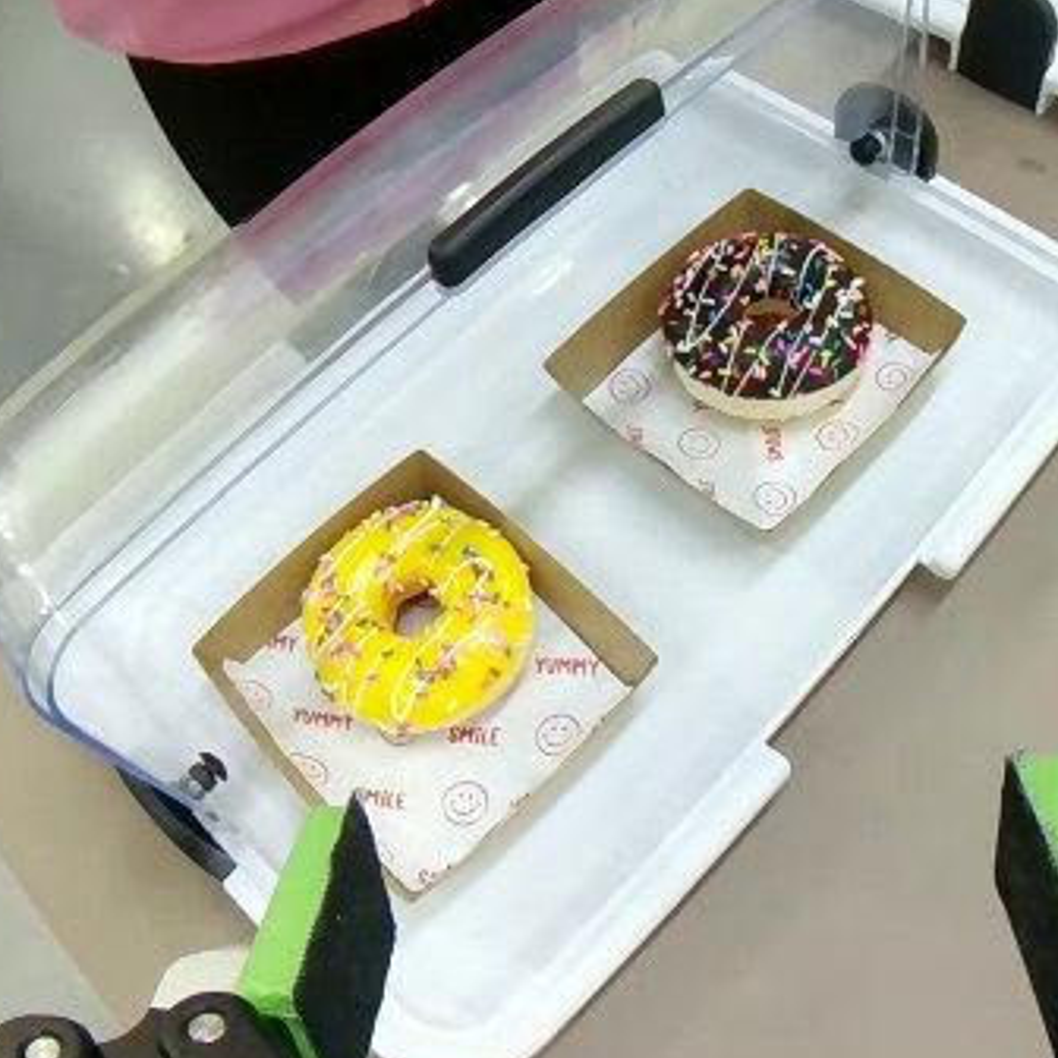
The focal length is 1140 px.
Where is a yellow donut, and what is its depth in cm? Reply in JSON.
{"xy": [445, 675], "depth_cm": 42.1}
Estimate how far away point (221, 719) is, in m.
0.435
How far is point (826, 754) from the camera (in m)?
0.434
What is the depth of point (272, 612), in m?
0.451
